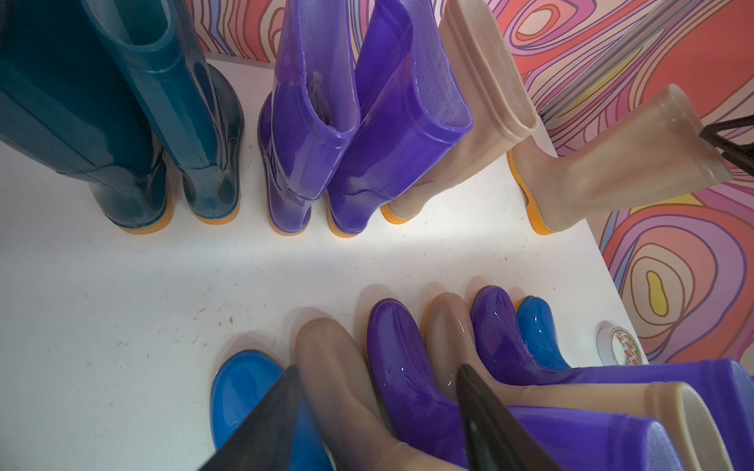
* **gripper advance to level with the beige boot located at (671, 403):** 45 mm
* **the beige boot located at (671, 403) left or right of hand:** right
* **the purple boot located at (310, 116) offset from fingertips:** left by 39 mm, up by 75 mm, forward by 102 mm
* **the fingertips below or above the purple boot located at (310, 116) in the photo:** below
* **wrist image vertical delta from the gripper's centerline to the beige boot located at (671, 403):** down by 86 mm
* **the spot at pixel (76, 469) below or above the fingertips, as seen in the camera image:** below
